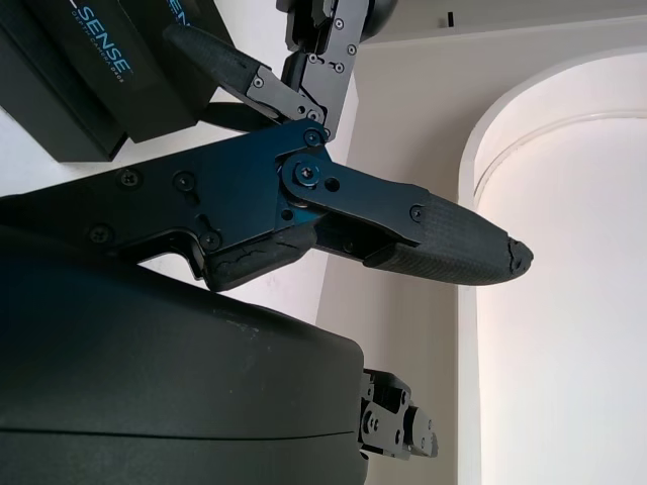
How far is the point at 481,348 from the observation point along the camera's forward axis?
0.638 metres

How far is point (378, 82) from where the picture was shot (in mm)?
979

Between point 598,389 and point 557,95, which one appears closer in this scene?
point 598,389

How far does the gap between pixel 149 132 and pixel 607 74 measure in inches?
33.00

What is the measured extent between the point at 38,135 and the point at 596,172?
837mm

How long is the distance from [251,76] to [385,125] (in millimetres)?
766

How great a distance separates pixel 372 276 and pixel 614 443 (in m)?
0.434

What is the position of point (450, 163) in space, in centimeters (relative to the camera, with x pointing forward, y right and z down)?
(81.1, 24.2, -16.4)

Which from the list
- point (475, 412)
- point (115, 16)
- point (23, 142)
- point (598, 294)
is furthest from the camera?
point (598, 294)

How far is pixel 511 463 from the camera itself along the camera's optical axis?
1.831 ft

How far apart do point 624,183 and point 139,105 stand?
804mm

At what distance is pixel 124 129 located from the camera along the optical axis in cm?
21.8

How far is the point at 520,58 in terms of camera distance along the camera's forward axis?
88.9cm

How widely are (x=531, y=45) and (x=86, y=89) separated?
97.8 cm

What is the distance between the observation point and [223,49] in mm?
181

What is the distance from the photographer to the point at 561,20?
0.893m

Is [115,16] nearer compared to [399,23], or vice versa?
[115,16]

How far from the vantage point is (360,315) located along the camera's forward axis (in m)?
0.731

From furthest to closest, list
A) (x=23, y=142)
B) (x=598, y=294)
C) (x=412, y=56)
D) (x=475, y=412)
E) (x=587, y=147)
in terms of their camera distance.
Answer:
(x=412, y=56) > (x=587, y=147) > (x=598, y=294) > (x=475, y=412) > (x=23, y=142)

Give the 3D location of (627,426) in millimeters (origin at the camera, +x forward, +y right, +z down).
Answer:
(542, 406, 253)

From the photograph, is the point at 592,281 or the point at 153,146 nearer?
the point at 153,146

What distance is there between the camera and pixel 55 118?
7.69 inches

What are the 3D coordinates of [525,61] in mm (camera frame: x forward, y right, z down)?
(881, 432, -408)
